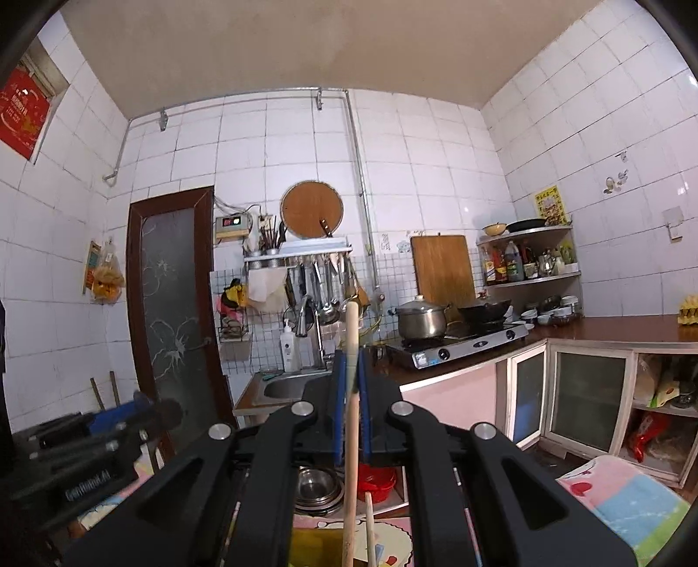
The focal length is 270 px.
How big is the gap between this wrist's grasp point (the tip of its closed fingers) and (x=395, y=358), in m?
1.199

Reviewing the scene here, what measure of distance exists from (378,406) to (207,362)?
1.567m

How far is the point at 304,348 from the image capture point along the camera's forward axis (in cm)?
142.7

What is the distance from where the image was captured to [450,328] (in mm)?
1410

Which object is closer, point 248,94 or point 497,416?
point 497,416

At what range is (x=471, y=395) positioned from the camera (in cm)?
108.9

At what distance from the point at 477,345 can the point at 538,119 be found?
1798 mm

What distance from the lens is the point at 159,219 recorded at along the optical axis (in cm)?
135.6

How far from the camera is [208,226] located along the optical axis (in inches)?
55.30

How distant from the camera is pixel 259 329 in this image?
4.648 feet

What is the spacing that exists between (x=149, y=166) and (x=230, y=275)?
1.063 meters

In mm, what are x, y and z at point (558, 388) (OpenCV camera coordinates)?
(1137, 560, 1062)

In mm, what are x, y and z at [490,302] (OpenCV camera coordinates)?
(729, 86, 1261)

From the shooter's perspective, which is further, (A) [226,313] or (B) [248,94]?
(B) [248,94]

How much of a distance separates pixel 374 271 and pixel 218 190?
1.075m

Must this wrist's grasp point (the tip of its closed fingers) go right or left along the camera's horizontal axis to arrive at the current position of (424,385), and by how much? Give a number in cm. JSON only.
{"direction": "right", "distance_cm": 28.7}

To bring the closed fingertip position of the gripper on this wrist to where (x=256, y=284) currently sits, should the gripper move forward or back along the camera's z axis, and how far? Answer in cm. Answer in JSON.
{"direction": "forward", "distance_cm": 114.4}

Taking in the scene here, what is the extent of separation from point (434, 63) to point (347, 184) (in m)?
1.198

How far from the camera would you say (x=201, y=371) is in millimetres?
1341

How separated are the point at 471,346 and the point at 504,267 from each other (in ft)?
2.803

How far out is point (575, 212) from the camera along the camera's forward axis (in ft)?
4.287

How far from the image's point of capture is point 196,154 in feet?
4.651

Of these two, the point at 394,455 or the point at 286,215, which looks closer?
the point at 394,455

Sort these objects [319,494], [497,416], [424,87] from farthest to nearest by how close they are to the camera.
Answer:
[424,87] → [497,416] → [319,494]

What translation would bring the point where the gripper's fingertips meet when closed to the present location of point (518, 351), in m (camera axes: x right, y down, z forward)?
(0.813, 0.278, 0.965)

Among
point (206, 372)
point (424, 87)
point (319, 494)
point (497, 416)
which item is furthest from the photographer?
point (424, 87)

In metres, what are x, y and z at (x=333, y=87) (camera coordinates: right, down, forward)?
(-0.123, -1.511, 1.626)
